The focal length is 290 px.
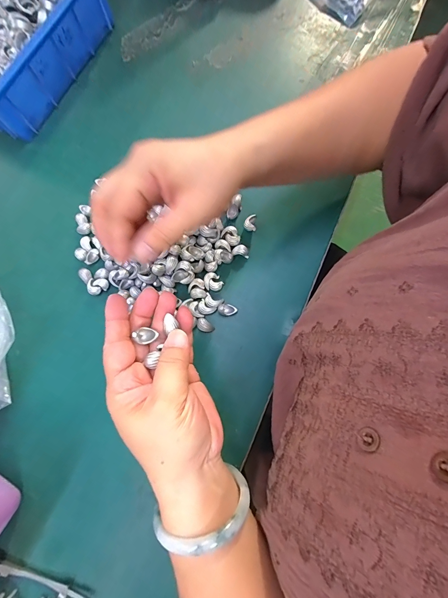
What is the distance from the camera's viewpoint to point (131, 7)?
1.342ft

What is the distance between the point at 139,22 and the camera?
40.6 centimetres

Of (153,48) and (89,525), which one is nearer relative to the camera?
(89,525)

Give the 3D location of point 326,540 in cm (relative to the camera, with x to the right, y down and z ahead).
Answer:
(5.4, 12.6, 15.5)

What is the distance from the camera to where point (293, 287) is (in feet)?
1.066

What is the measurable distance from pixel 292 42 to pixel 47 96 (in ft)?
1.081

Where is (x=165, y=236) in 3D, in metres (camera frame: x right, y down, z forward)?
(-0.041, -0.043, 0.200)

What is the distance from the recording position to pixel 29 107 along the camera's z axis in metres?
0.349

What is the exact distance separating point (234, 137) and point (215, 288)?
0.509ft

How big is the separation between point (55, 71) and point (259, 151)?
0.338 metres

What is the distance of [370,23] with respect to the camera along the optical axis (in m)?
0.384

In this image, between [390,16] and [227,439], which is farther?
[390,16]

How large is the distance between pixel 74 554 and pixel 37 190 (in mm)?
396

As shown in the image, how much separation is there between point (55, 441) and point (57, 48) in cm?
46.0

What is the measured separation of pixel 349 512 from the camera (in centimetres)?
15.2

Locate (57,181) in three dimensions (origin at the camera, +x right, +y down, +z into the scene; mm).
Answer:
(-209, -147, 358)

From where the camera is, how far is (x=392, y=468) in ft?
0.494

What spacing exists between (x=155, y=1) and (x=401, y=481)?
61.3cm

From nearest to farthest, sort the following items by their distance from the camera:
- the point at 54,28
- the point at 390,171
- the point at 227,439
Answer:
the point at 390,171
the point at 227,439
the point at 54,28

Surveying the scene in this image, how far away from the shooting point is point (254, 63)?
38.0cm

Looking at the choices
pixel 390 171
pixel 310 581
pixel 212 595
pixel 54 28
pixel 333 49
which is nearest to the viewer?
pixel 310 581

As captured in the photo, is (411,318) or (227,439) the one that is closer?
(411,318)

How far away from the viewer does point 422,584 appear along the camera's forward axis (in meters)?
0.124
